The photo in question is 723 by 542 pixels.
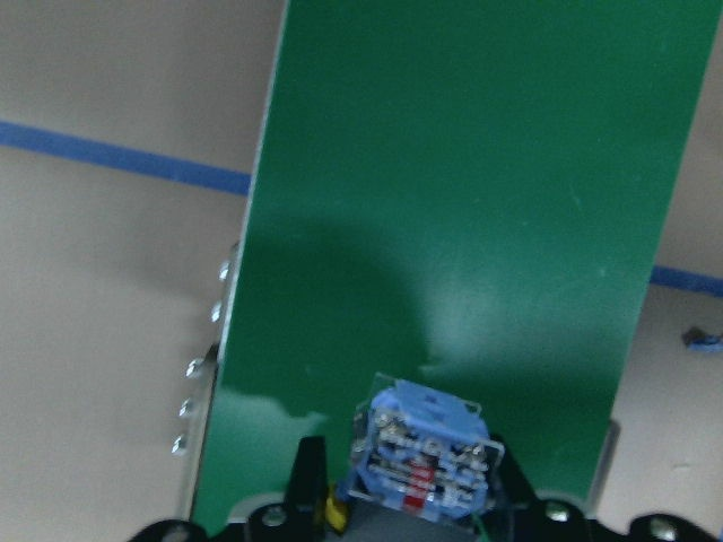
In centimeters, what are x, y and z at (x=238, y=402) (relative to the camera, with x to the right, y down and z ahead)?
(-4.4, 4.5, 17.9)

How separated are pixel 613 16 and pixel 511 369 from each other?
0.13 metres

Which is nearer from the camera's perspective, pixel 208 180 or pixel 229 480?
pixel 229 480

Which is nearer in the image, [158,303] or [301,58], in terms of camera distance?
[301,58]

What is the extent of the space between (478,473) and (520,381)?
0.07 metres

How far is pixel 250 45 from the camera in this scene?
0.23m

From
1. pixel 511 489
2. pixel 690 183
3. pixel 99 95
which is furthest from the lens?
pixel 690 183

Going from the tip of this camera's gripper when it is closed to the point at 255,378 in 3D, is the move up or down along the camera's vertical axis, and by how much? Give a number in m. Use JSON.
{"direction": "up", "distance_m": 0.021}

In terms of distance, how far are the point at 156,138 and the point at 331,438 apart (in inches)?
5.94

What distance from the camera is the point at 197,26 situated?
22.8 centimetres

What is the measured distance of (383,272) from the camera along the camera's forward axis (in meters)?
0.18

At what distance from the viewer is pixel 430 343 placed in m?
0.19

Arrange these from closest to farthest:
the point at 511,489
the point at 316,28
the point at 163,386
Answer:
the point at 511,489
the point at 316,28
the point at 163,386

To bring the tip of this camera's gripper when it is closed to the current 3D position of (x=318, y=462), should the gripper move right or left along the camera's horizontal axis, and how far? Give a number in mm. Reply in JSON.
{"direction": "left", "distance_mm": 25}

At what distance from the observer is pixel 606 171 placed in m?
0.19

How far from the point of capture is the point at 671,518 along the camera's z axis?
4.11 inches

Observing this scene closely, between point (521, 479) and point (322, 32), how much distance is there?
0.466ft

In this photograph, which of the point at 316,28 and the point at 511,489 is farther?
the point at 316,28

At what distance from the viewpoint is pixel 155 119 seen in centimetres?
23.1

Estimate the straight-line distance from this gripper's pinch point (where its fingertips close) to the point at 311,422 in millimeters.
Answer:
40

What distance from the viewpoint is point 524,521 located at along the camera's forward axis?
0.11 metres

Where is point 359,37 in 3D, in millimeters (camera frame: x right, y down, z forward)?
(-2, -75, 168)

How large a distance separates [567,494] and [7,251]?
257 millimetres

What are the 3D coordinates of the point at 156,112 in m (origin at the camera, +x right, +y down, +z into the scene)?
(-0.093, -0.070, 0.231)

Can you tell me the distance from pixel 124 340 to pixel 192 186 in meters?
0.08

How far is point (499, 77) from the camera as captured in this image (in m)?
0.18

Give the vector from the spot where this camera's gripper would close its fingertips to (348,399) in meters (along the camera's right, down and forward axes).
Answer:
(-0.018, -0.013, 0.024)
